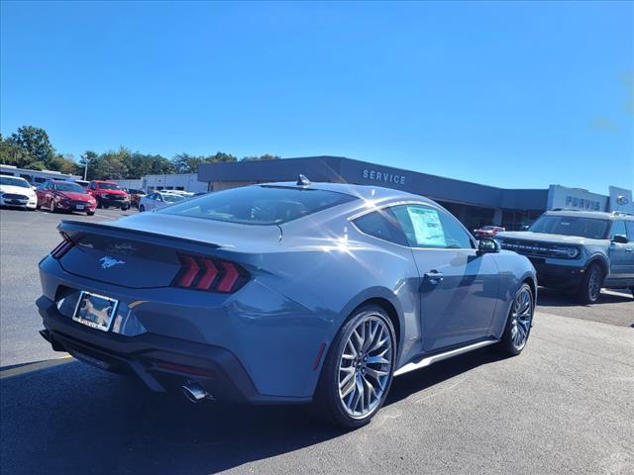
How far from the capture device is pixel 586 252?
987 centimetres

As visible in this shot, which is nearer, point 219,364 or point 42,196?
point 219,364

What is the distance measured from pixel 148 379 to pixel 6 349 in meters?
2.73

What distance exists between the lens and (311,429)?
132 inches

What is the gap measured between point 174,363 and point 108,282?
635mm

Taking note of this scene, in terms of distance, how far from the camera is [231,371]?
2.63m

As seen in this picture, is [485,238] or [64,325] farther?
[485,238]

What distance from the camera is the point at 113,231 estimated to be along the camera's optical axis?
3.04m

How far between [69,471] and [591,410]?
12.0ft

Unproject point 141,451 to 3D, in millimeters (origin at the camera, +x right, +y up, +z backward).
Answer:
(-970, -1184, -2910)

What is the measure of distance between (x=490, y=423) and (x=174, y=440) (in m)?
2.12

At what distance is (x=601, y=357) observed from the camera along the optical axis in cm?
576

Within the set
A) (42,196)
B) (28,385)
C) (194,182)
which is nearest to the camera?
(28,385)

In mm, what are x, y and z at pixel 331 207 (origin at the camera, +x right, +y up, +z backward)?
(99, 209, -3646)

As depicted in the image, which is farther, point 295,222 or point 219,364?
point 295,222

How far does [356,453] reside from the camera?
3047mm

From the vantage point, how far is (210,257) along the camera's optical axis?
107 inches

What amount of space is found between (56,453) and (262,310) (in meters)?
1.39

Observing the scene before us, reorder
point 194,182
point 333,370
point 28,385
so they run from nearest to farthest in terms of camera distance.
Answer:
point 333,370 < point 28,385 < point 194,182

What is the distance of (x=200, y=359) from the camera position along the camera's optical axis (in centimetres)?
260

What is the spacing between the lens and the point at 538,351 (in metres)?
5.78

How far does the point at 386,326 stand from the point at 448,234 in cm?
142

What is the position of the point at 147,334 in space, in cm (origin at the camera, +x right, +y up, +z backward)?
(-87, -50, -271)
